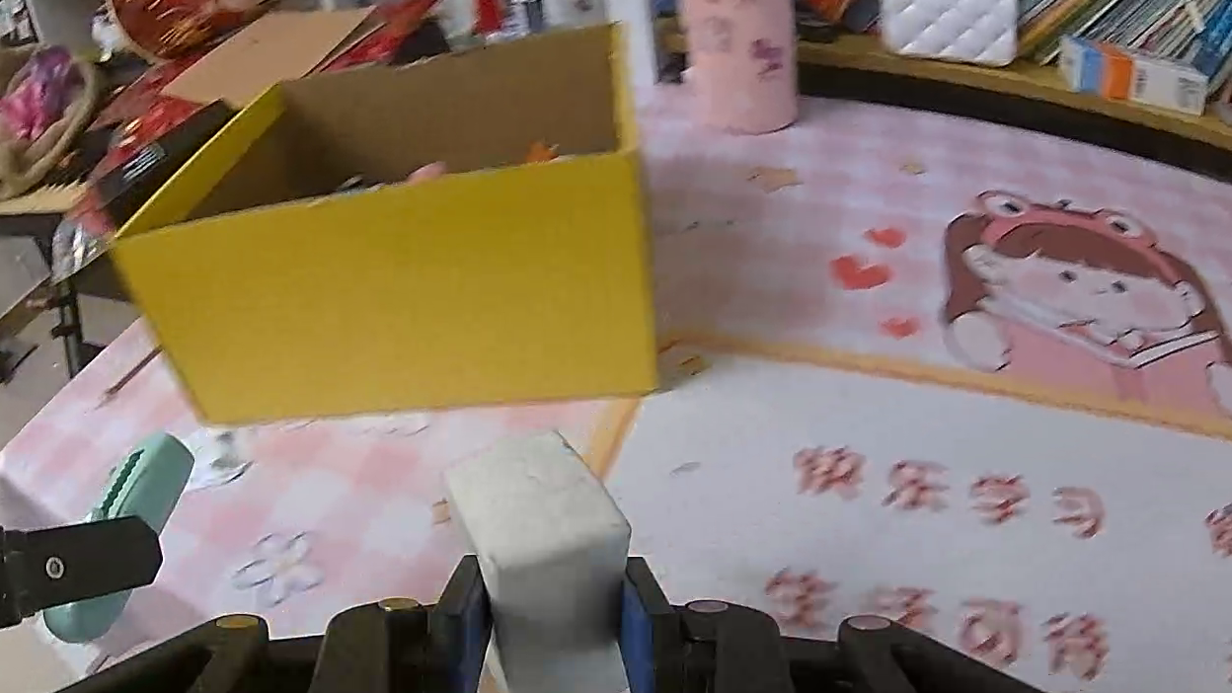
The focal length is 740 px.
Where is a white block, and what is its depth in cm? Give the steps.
Pixel: (546, 544)
Opposite edges: (488, 591), (628, 553)
Apparent span = sqrt((628 - 488)^2 + (591 - 553)^2) = 145 px
Actual span: about 2.4 cm
Distance = focal length * actual span / apparent span = 740 * 2.4 / 145 = 12.2 cm
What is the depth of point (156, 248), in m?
0.295
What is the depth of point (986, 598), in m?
0.232
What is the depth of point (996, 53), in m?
0.512
